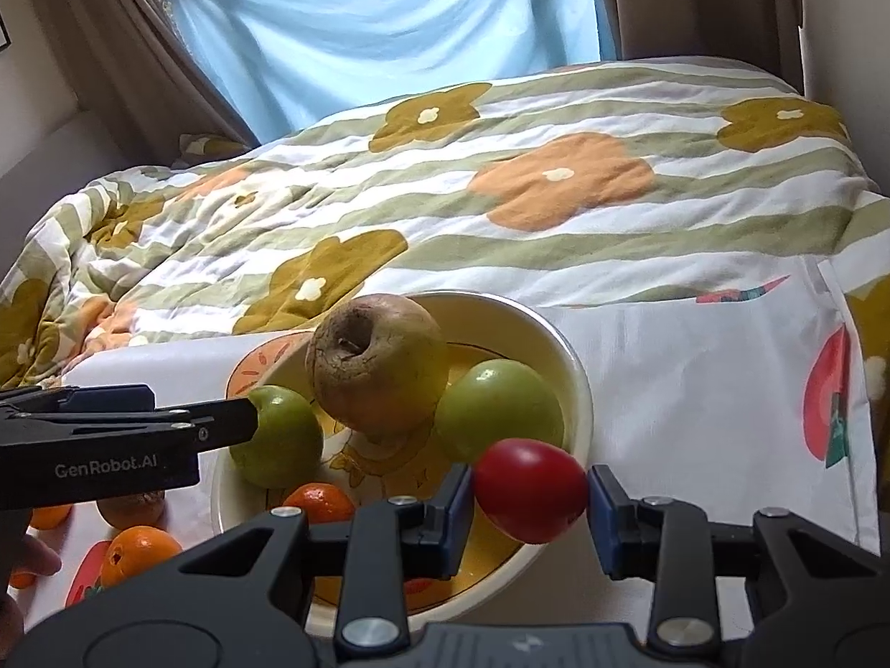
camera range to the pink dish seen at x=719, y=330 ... Not found
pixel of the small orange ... x=319, y=502
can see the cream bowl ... Yes
